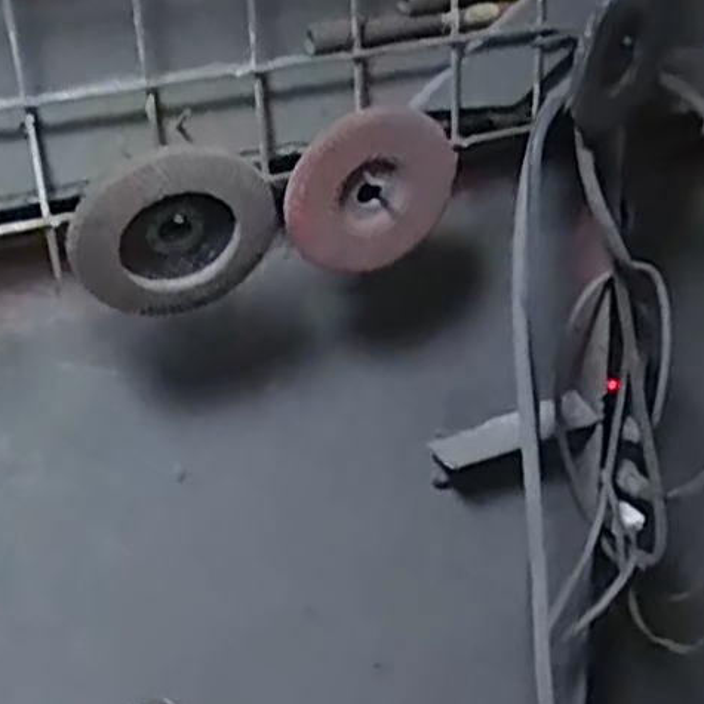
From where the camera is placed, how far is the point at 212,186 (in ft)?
1.504

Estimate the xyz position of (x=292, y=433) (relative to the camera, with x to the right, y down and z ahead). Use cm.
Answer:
(-3.7, 5.1, 63.5)

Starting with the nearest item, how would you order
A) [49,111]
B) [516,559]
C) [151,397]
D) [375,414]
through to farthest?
[49,111] → [151,397] → [375,414] → [516,559]

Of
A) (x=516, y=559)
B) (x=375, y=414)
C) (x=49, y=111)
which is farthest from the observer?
(x=516, y=559)

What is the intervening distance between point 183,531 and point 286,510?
0.069 meters

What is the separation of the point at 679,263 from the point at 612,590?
0.254 metres

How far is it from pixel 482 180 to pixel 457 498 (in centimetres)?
22.8

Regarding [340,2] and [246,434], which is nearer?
[340,2]

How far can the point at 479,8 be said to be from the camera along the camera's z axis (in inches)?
20.70

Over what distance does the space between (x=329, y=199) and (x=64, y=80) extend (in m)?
0.140

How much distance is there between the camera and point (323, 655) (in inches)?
28.73

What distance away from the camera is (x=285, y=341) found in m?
0.597

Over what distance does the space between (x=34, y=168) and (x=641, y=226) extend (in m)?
0.446

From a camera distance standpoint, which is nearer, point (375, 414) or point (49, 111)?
point (49, 111)

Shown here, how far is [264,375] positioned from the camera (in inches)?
23.75

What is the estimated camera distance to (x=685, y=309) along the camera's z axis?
0.811 meters

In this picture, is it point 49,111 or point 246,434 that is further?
point 246,434

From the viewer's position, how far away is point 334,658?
2.402ft

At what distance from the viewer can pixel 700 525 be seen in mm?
976

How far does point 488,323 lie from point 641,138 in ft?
0.574

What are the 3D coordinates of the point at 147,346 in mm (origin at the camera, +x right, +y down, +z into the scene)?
(-113, -3, 556)

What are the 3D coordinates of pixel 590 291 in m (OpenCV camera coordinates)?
(0.150, -0.038, 0.634)

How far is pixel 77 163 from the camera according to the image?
466 mm
